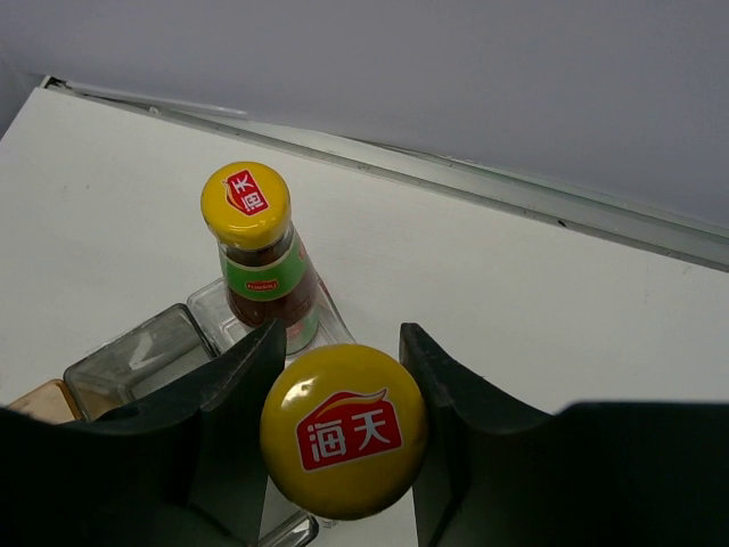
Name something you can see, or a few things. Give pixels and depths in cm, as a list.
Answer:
- yellow-capped sauce bottle (344, 431): 8.5 cm
- tinted tray (138, 359): 30.0 cm

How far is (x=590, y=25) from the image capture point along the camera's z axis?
266mm

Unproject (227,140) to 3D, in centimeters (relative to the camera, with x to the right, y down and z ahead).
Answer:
(-11.9, -12.6, 39.8)

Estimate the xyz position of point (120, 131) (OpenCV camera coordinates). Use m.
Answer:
(-0.213, -0.133, 0.393)

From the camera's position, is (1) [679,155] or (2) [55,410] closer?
(2) [55,410]

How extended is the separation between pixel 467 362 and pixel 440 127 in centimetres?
20.1

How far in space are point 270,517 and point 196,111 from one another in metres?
0.35

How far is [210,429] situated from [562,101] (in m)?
0.34

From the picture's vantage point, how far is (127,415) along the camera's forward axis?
0.235ft

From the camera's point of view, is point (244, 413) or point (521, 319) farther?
point (521, 319)

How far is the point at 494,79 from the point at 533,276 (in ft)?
0.52

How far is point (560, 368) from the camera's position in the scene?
0.35 meters

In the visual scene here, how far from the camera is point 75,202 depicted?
14.43 inches

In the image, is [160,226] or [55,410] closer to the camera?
[55,410]

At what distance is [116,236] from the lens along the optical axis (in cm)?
35.9

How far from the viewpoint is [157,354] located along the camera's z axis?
31.0cm

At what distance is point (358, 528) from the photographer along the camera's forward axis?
300 mm

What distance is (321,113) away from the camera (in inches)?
15.89
